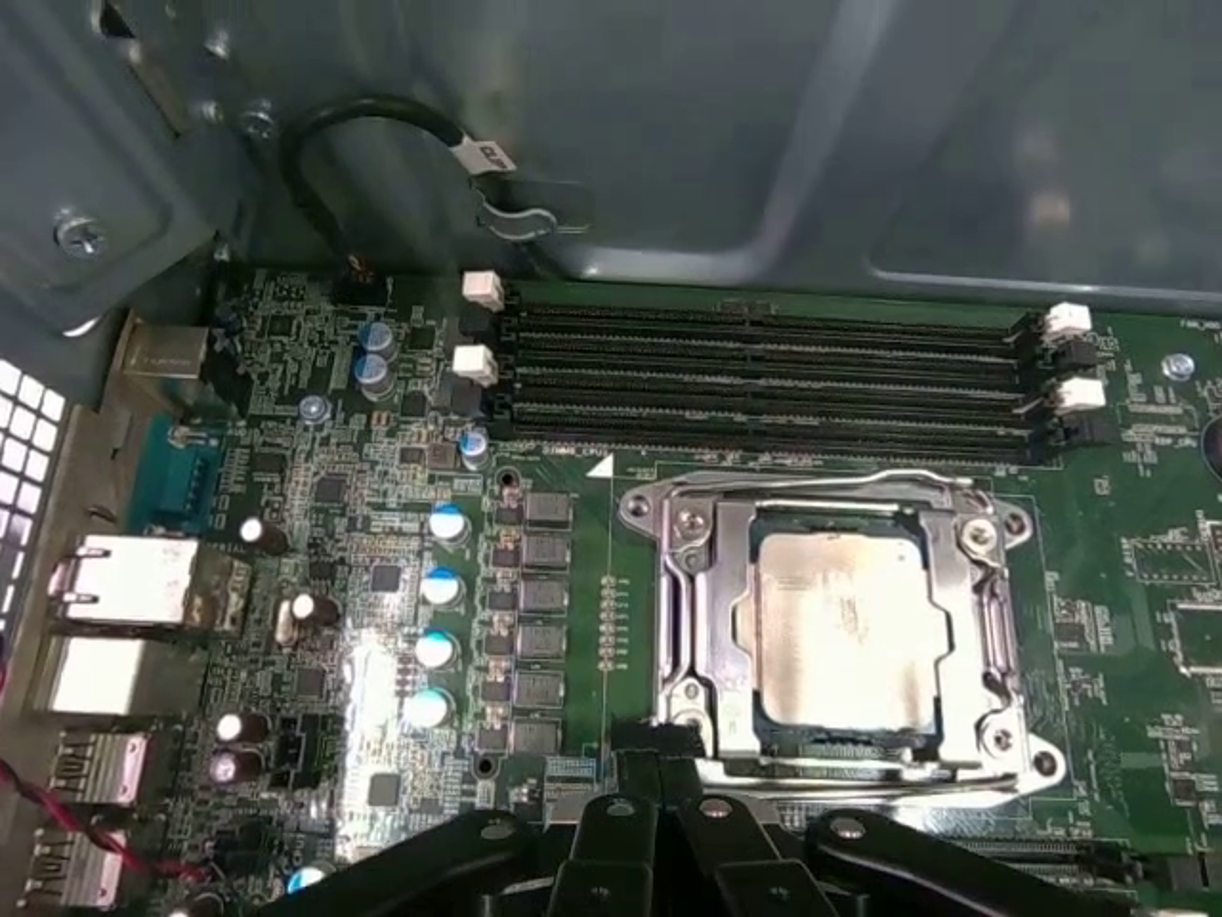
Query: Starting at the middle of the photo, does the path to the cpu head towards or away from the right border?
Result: towards
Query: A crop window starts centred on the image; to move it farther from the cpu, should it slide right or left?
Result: left
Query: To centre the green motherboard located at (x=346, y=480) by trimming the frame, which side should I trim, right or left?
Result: right
